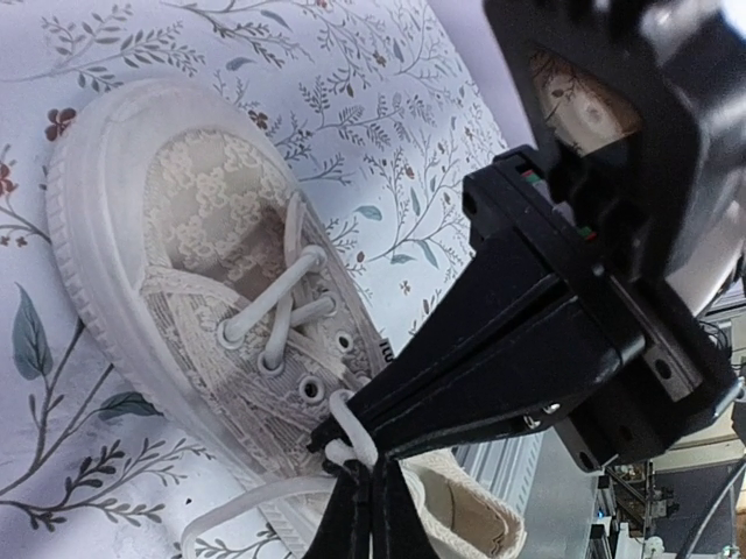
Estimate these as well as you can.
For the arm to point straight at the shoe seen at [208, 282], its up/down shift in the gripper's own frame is 3.9 cm up.
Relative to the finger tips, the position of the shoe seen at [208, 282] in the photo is higher.
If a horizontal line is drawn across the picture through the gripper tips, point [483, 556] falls below it.
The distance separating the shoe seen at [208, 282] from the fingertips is 6.9 cm.
